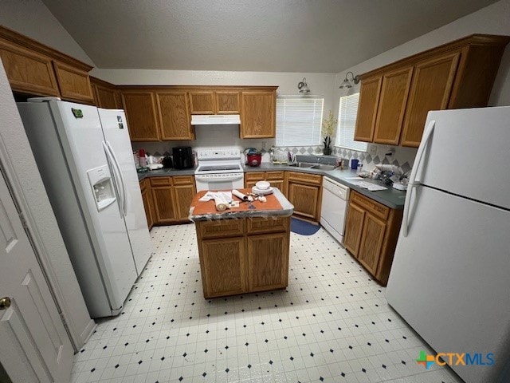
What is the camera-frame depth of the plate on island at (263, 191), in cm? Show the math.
Opposite edges: (251, 191), (272, 191)
Real size across the line of sight ≈ 21.0 cm
Size in the image = 272 − 251 = 21 px
Focal length ≈ 200 px
Depth = focal length × real size ÷ size in the image = 200 × 21.0 ÷ 21 = 200.0 cm
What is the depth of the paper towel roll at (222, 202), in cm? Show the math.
Opposite edges: (220, 196), (220, 211)
Real size across the line of sight ≈ 12.8 cm
Size in the image = 211 − 196 = 15 px
Depth = focal length × real size ÷ size in the image = 200 × 12.8 ÷ 15 = 170.7 cm
